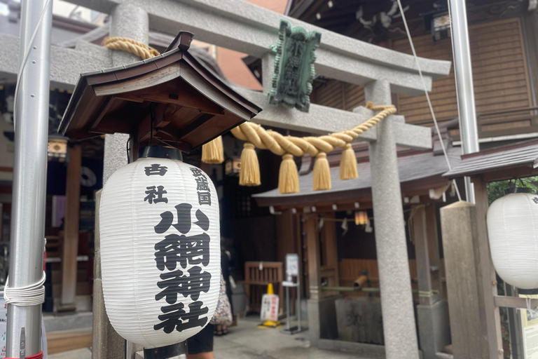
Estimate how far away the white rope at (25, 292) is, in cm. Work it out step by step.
Edges: (3, 291), (45, 290)
Real size: about 21.9 cm
Size in the image = sqrt((45 - 3)^2 + (291 - 290)^2) = 42 px
Focal length: about 380 px
Depth = focal length * real size / size in the image = 380 * 21.9 / 42 = 198.1 cm
